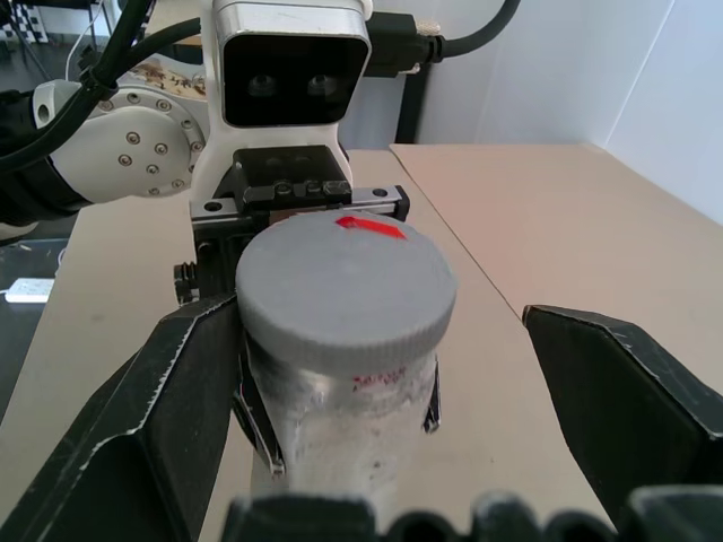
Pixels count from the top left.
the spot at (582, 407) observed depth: 3.1 in
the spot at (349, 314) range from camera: 3.5 in
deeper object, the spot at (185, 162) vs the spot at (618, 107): the spot at (618, 107)
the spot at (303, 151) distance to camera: 6.3 in
